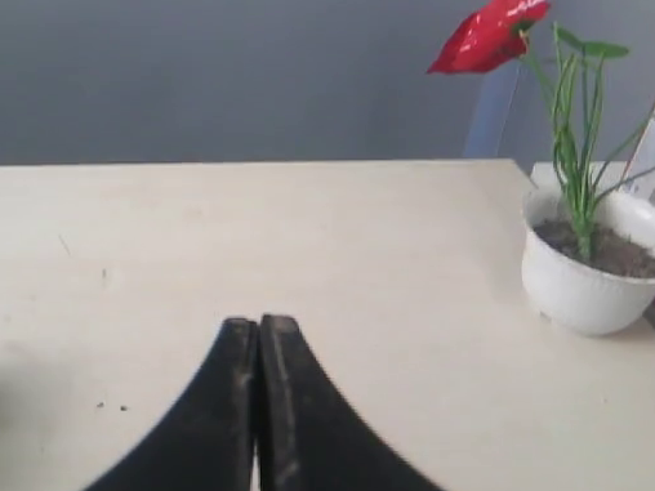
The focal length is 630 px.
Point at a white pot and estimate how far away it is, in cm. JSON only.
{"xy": [587, 277], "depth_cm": 47.6}
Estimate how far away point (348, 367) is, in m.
0.476
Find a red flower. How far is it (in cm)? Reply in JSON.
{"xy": [493, 26], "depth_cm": 64.3}
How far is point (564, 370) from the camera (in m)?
0.486
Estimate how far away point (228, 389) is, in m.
0.088
